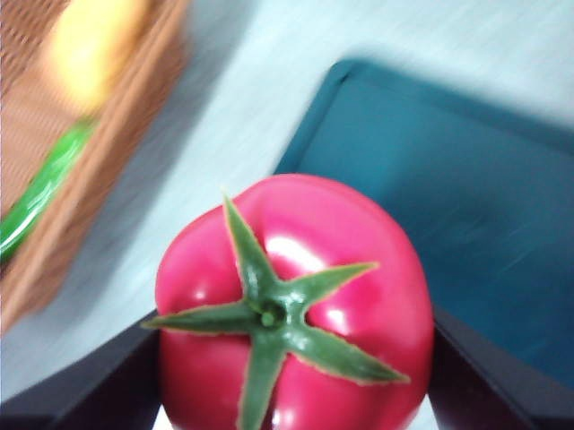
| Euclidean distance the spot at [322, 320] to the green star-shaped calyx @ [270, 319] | 1.0 centimetres. |
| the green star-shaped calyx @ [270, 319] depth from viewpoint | 7.7 centimetres. |
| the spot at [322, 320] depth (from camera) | 7.9 centimetres. |
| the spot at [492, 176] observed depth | 24.8 centimetres. |
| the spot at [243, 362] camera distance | 7.7 centimetres. |
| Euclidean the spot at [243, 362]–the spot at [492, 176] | 22.1 centimetres. |
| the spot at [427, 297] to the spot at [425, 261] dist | 16.5 centimetres. |
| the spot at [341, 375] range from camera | 7.4 centimetres. |
